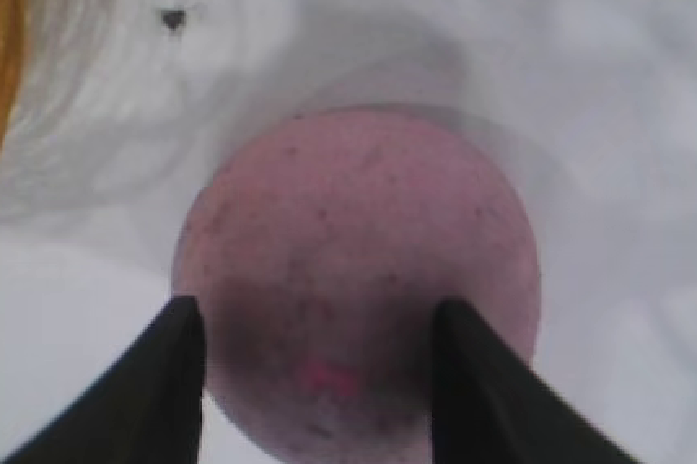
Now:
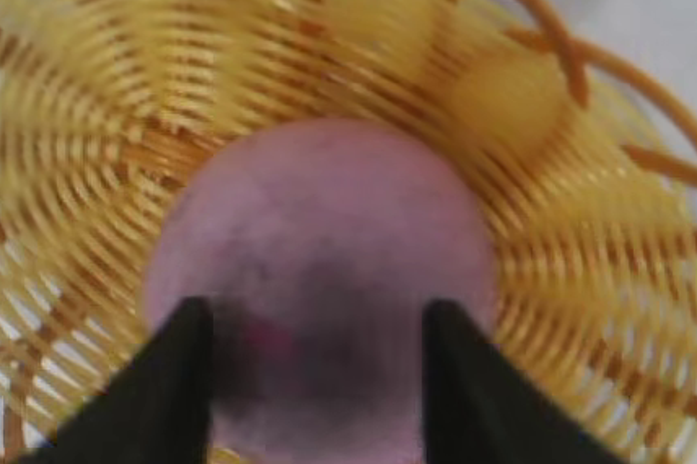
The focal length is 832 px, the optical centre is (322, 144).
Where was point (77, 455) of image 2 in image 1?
on the gripper
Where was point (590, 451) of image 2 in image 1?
on the gripper
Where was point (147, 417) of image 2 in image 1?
on the gripper
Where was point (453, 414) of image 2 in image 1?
on the gripper
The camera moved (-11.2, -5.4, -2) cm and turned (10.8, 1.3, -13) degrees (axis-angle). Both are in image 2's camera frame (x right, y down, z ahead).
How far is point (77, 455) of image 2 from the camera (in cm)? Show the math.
Same point in image 1: it moves with the camera, so can't triangulate
Depth ≈ 8.0 cm
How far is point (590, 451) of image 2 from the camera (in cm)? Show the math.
Same point in image 1: it moves with the camera, so can't triangulate
Depth ≈ 8.2 cm
